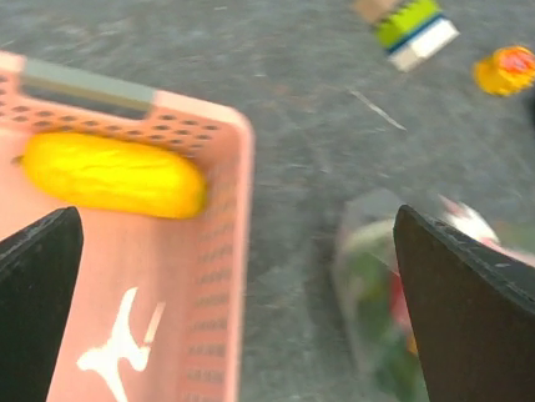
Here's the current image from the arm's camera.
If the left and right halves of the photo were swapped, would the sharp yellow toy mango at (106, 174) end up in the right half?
Yes.

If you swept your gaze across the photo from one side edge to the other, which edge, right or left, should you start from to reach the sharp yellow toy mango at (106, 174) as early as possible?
Left.

